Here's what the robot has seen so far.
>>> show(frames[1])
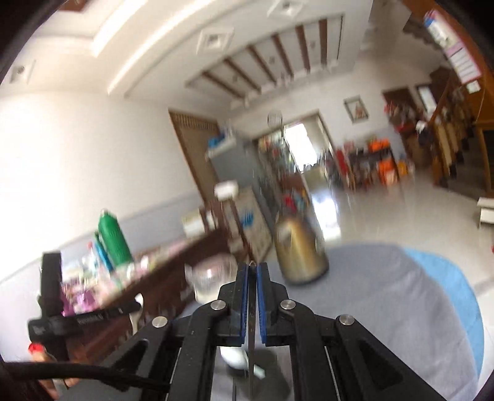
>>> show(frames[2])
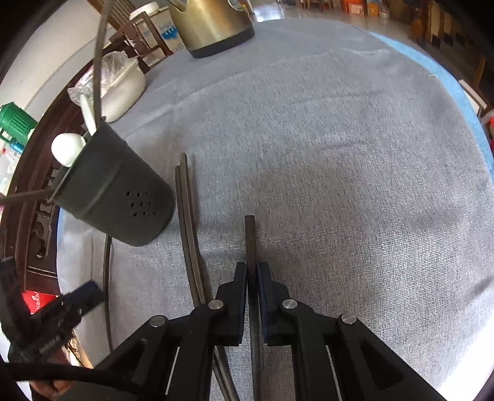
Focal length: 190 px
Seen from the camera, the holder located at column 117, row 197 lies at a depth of 11 centimetres.
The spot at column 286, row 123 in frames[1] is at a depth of 403 centimetres.
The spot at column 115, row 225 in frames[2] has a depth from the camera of 12 centimetres.
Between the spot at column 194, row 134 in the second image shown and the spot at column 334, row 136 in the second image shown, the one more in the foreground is the spot at column 334, row 136 in the second image shown.
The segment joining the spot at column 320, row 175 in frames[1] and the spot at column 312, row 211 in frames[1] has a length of 143 centimetres.
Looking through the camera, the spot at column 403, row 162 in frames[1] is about 300 centimetres away.
